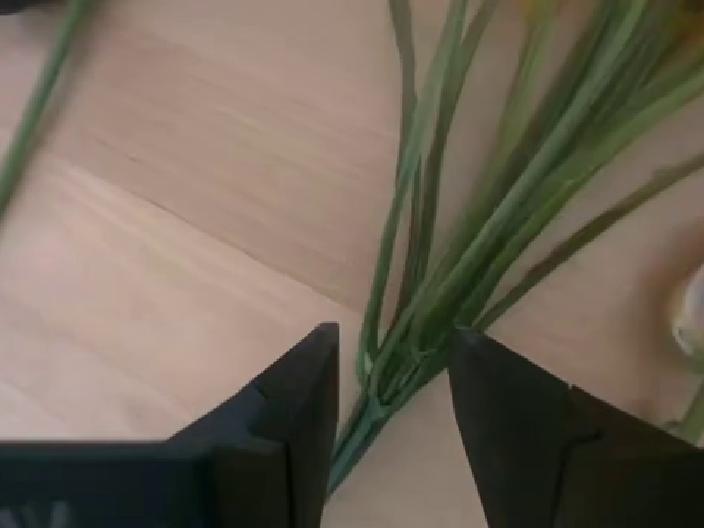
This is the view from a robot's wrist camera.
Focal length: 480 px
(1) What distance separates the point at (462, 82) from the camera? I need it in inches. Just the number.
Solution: 5
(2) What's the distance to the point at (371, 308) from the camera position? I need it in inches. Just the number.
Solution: 5
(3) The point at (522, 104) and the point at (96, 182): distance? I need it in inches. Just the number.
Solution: 5
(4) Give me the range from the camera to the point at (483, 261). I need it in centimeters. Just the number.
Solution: 12
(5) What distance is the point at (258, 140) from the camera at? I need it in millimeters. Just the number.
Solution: 134
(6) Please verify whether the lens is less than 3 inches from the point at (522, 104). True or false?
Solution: false
